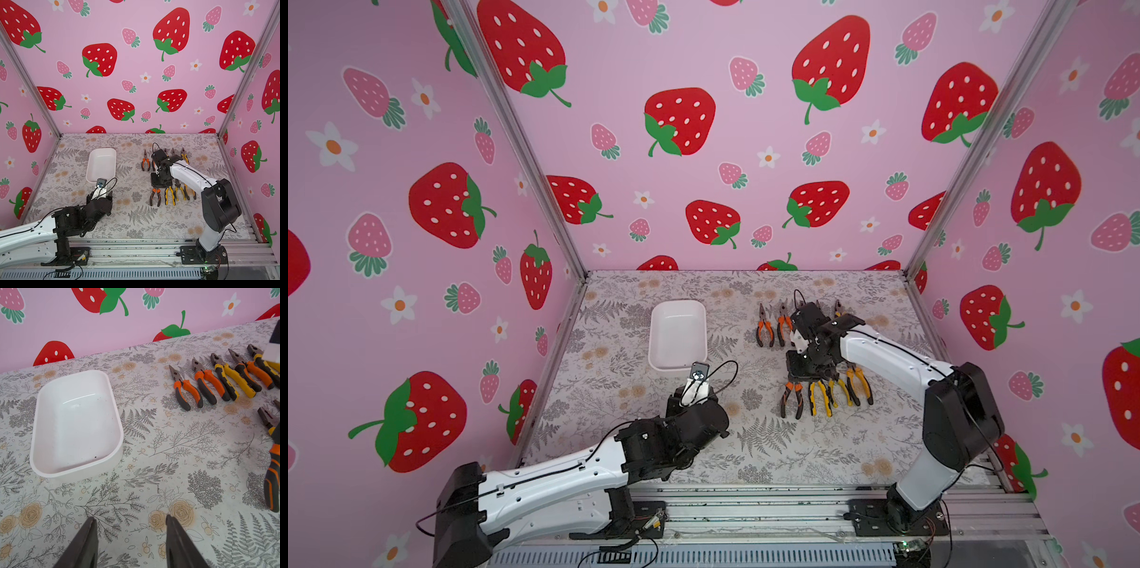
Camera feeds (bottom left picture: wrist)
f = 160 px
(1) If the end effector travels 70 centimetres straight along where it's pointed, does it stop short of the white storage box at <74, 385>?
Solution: no
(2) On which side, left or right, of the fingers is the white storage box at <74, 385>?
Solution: left
